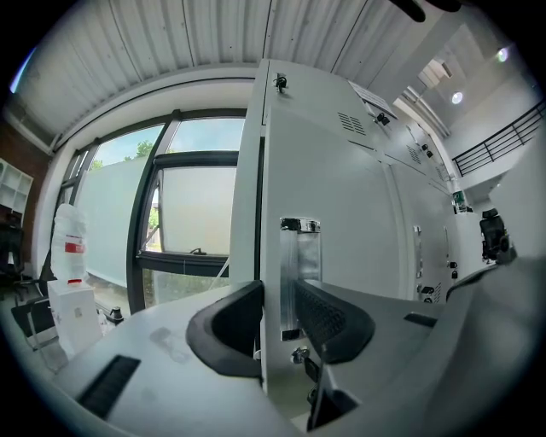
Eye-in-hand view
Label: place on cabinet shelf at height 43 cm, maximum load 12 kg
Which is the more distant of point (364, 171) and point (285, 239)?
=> Point (364, 171).
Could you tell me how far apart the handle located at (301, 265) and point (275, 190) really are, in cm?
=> 7.4 cm.
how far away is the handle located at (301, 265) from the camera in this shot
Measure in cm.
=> 11.1 cm.
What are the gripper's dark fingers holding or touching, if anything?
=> The fingers are around the metal handle area of the grey cabinet, but it isn't clear whether they are touching it.
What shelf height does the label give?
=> 43 cm
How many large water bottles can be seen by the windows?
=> One
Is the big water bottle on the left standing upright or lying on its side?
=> Upright
